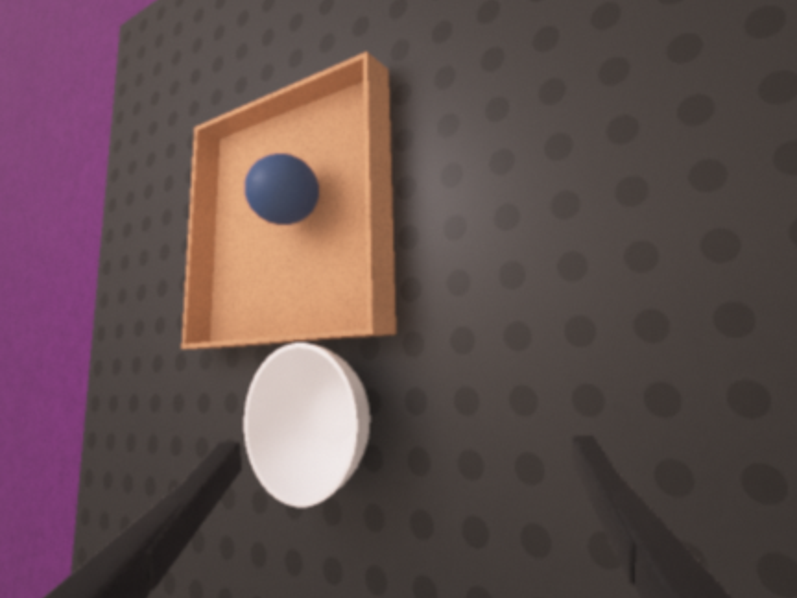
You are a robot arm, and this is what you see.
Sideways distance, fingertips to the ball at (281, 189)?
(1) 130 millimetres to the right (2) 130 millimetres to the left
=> (2) 130 millimetres to the left
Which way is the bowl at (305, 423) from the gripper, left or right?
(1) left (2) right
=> (1) left
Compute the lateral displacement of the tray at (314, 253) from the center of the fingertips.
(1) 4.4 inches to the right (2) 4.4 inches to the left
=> (2) 4.4 inches to the left
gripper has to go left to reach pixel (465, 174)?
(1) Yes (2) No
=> (2) No
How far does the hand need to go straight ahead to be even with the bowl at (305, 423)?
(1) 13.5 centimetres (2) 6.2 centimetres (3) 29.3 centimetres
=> (3) 29.3 centimetres
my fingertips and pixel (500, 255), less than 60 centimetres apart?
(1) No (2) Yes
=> (2) Yes
